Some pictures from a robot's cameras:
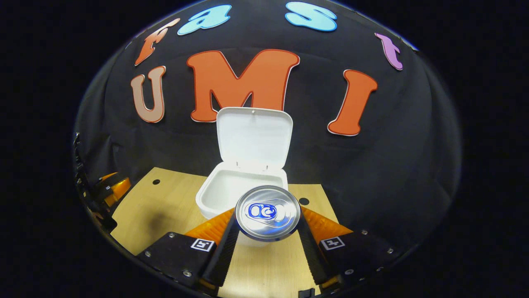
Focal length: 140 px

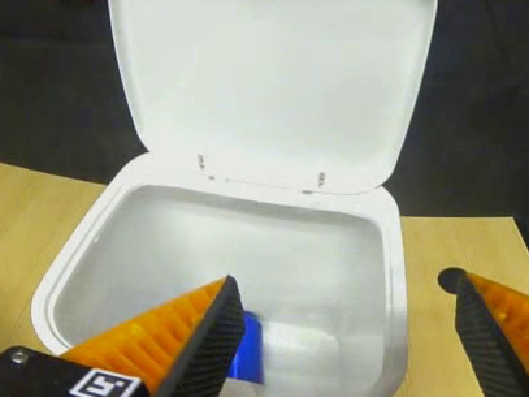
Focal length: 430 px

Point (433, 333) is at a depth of 18.2 in.
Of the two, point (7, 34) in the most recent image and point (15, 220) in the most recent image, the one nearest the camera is point (7, 34) in the most recent image.
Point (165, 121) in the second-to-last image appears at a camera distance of 15.7 in.
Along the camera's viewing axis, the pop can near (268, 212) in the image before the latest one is 3.9 in out.
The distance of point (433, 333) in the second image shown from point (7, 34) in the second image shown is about 24.5 in.
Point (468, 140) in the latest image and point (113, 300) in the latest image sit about 15.8 in from each other.
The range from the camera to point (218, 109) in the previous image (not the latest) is 15.3 in.
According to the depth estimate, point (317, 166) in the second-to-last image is 22.6 in from the camera.
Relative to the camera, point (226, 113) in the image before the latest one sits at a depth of 11.3 in.
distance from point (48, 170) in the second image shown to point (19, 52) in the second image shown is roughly 9.5 in
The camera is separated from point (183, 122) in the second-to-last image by 16.2 in.
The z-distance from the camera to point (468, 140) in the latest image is 16.9 in.
